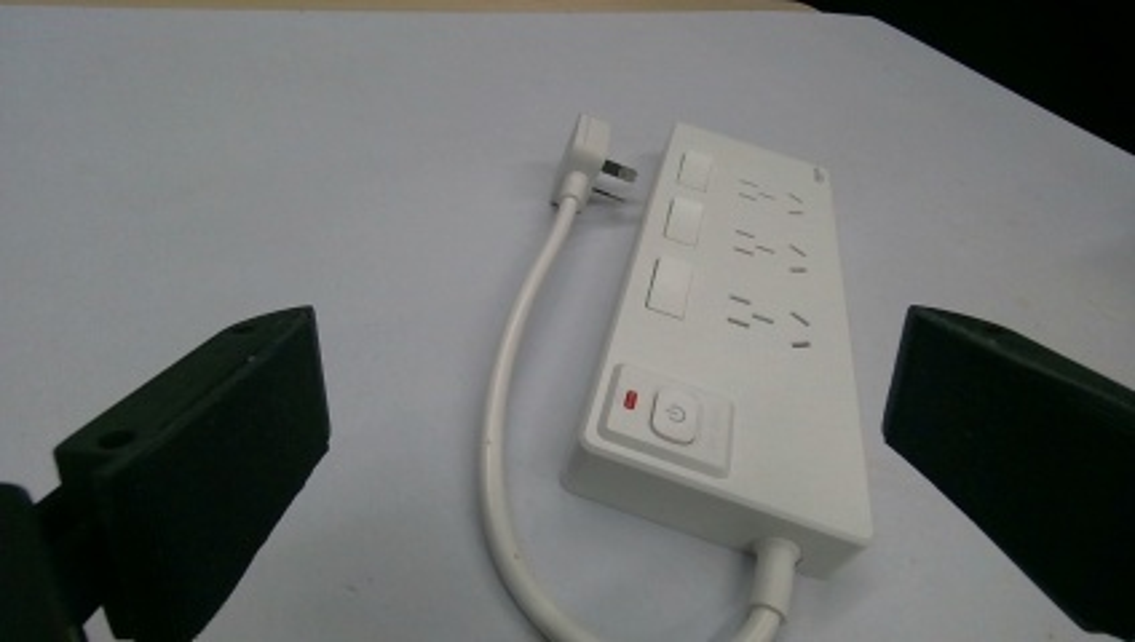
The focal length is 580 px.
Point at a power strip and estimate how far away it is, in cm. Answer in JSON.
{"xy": [729, 327], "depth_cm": 20.6}
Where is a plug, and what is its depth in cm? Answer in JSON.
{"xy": [598, 164], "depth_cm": 25.7}
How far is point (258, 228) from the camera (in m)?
0.23
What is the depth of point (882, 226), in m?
0.33
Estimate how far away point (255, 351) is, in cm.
7.6
